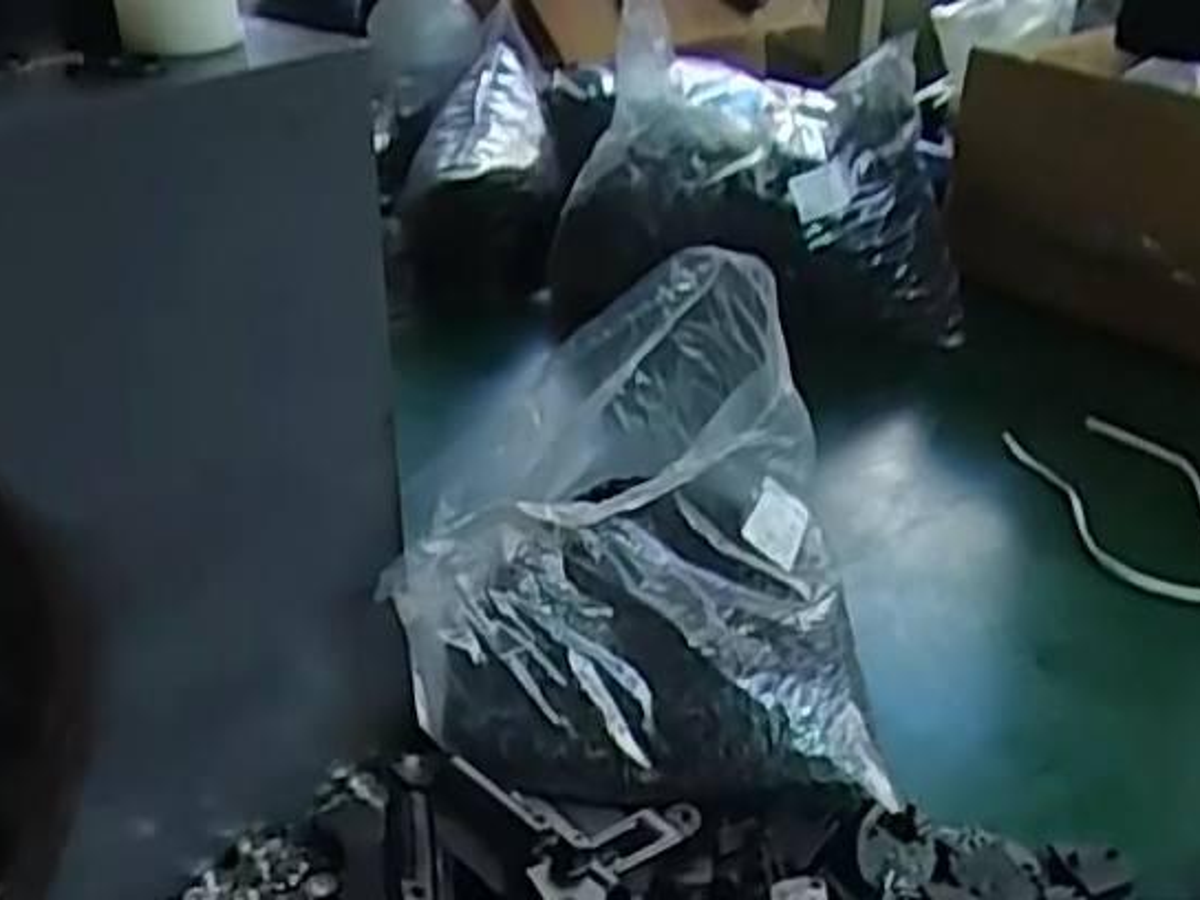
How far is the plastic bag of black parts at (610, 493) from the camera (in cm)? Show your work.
Edges: (677, 252), (674, 802)
Actual span: about 21.6 cm
Span in the image = sqrt((677 - 674)^2 + (802 - 252)^2) = 550 px
Focal length: about 1270 px
Distance = focal length * actual span / span in the image = 1270 * 21.6 / 550 = 49.9 cm
